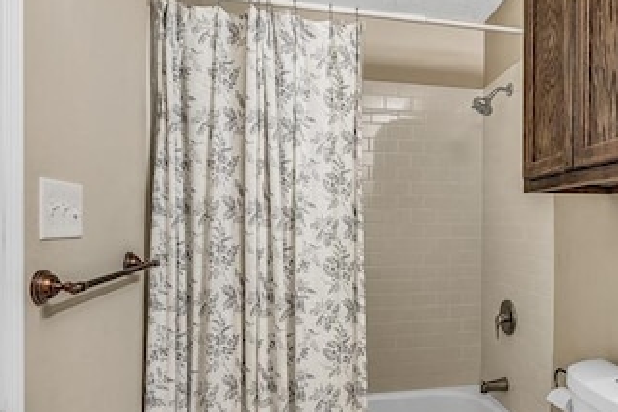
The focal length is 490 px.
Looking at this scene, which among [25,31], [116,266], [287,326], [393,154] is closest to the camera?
[25,31]

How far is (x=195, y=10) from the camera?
1775 millimetres

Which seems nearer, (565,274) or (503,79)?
(565,274)

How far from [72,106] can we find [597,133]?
1155mm

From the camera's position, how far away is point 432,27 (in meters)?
2.55

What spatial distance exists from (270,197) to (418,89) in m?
1.26

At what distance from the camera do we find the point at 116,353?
145 centimetres

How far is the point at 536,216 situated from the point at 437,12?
1.15 metres

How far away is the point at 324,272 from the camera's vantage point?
1732mm

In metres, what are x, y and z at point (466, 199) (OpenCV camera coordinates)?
(0.87, -0.04, 2.55)

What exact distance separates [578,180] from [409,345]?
1.62 meters

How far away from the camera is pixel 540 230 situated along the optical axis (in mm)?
1862

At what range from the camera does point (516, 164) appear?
2042mm

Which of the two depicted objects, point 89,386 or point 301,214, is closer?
point 89,386

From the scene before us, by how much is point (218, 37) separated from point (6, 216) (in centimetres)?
103

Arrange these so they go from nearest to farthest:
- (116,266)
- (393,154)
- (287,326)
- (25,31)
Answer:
(25,31)
(116,266)
(287,326)
(393,154)

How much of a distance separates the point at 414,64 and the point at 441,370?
164 centimetres

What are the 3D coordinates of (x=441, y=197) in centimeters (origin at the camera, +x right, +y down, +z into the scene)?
(73, -5, 256)

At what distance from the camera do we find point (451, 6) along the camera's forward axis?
7.64 feet

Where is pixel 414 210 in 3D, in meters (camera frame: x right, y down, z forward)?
(0.58, 0.03, 2.57)

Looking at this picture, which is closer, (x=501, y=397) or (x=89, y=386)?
(x=89, y=386)

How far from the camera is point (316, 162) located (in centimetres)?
175

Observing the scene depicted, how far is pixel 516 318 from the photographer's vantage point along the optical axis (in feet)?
6.73
